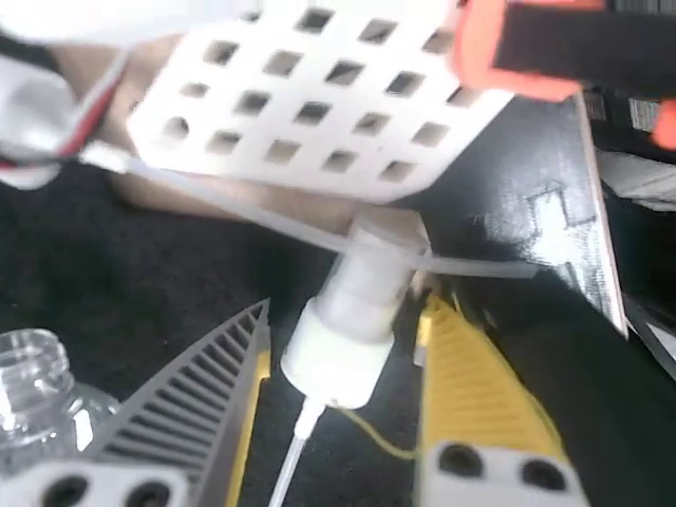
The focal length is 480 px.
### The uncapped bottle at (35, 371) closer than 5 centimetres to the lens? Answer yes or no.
No

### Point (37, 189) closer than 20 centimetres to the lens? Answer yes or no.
Yes

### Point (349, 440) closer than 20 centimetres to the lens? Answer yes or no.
Yes

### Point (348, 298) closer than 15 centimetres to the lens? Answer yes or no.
Yes

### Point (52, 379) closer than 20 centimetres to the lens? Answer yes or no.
Yes

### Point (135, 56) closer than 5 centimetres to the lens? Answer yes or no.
No

